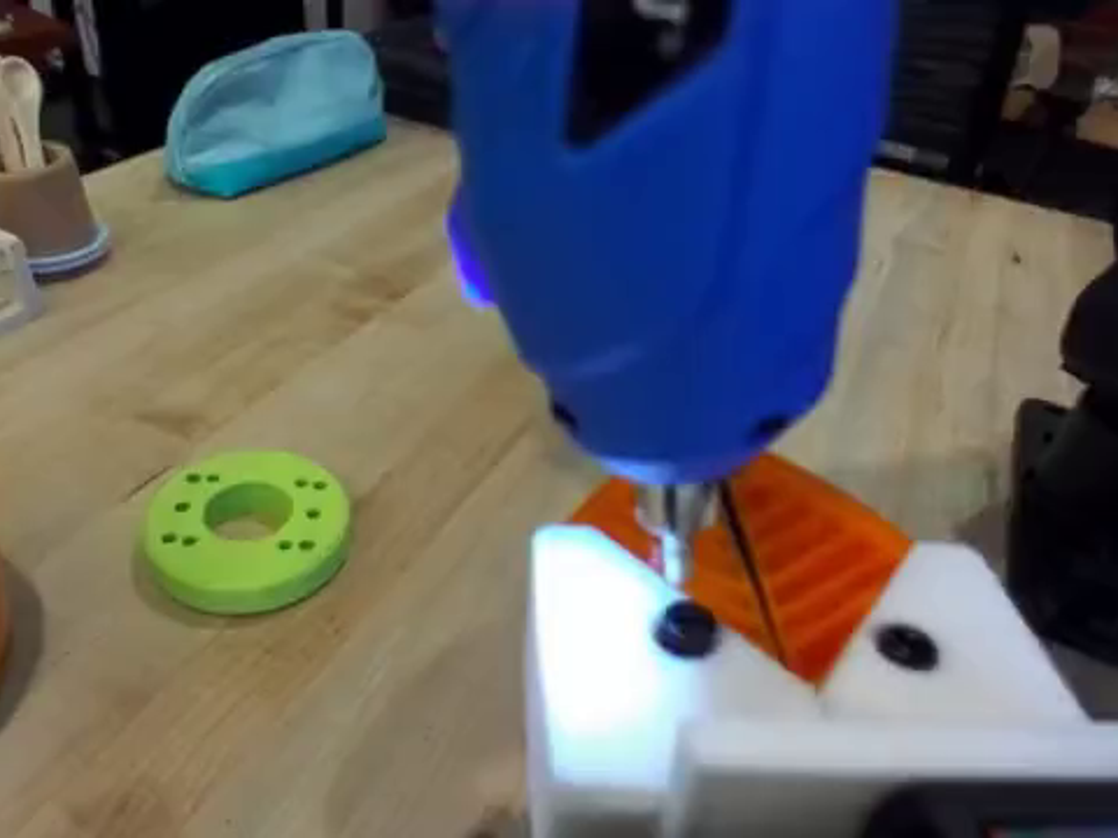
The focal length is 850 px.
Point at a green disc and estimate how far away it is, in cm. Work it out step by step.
Position in the image: (227, 573)
Edge pixels: (145, 533), (348, 533)
Apparent span = 348 - 145 = 203 px
Physical span ≈ 8.4 cm
Distance from the camera = focal length · physical span / apparent span = 850 · 8.4 / 203 = 35.2 cm
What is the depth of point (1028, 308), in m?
0.63
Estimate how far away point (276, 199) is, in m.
0.68
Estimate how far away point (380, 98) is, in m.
0.78
